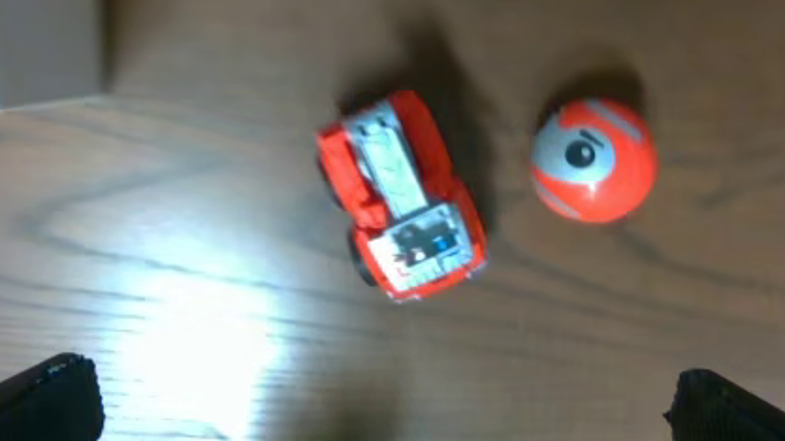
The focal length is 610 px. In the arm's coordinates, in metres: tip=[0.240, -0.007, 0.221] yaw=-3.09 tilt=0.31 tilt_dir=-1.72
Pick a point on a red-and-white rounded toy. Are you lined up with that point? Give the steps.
Red-and-white rounded toy: at (593, 170)
Spot straight below the gripper: (356, 215)
Offset right in the picture ≈ 0.104 m
Offset up in the picture ≈ 0.021 m
Picture right, in the arm's axes = (cos(yaw), sin(yaw)) = (cos(-3.09), sin(-3.09)) = (-0.999, -0.052)
Picture up, in the arm's axes = (-sin(yaw), cos(yaw)) = (0.052, -0.999)
Move = offset right * picture right + offset up * picture up = 0.104 * (-0.999, -0.052) + 0.021 * (0.052, -0.999) = (-0.103, -0.026) m
New position = tip + move = (0.240, -0.007) + (-0.103, -0.026) = (0.137, -0.033) m
Length of the move = sqrt((-0.103)^2 + (-0.026)^2) = 0.106 m
Lined up (within 0.02 m)? 0.106 >= 0.02, so no
